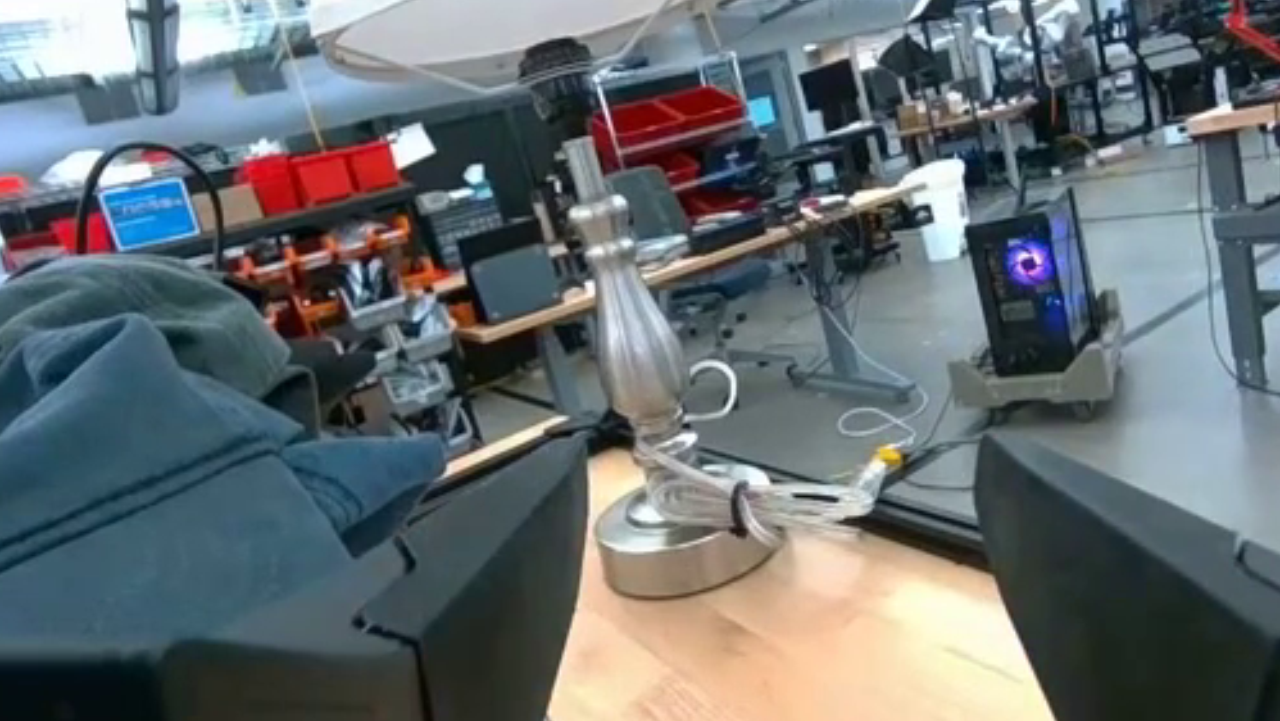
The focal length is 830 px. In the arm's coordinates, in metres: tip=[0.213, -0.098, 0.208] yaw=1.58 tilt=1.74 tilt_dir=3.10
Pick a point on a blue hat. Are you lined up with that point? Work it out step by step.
Blue hat: at (106, 499)
Where the gripper would land if lowered vertically: below the image
Error right in the image ~ -0.157 m
Error up in the image ~ 0.080 m
Image right, in the arm's axes = (cos(yaw), sin(yaw)) = (cos(1.58), sin(1.58)) = (-0.009, 1.000)
Image up, in the arm's axes = (-sin(yaw), cos(yaw)) = (-1.000, -0.009)
Move = error right * image right + error up * image up = -0.157 * (-0.009, 1.000) + 0.080 * (-1.000, -0.009) = (-0.079, -0.158) m
New position = tip + move = (0.213, -0.098) + (-0.079, -0.158) = (0.134, -0.256) m
Length of the move = sqrt((-0.079)**2 + (-0.158)**2) = 0.177 m
Lined up (within 0.02 m)? 0.177 >= 0.02, so no
